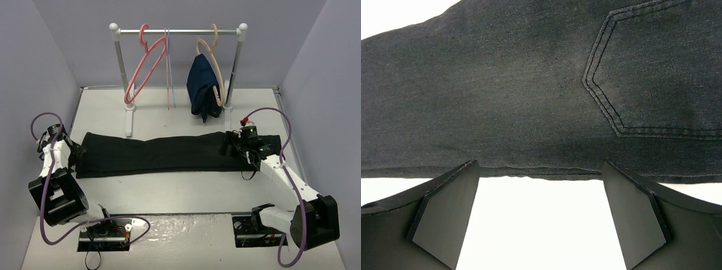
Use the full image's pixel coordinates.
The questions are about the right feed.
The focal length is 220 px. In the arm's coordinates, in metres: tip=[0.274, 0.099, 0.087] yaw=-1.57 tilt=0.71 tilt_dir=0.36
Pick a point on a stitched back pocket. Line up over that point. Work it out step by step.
Stitched back pocket: pixel (660, 73)
Where the gripper would land: (564, 138)
Error right in the picture: about 0.081 m
Error up in the picture: about 0.062 m
Picture right, in the arm's axes = (cos(yaw), sin(yaw)) = (cos(-1.57), sin(-1.57)) = (0.001, -1.000)
Picture up, in the arm's axes = (-sin(yaw), cos(yaw)) = (1.000, 0.001)
Move = error right * picture right + error up * picture up = 0.081 * (0.001, -1.000) + 0.062 * (1.000, 0.001) = (0.062, -0.081) m
Goal = tip + move = (0.274, 0.099) + (0.062, -0.081) = (0.336, 0.018) m
Length of the move = sqrt(0.062^2 + (-0.081)^2) = 0.102 m
Lined up already (within 0.02 m)? 0.102 >= 0.02, so no
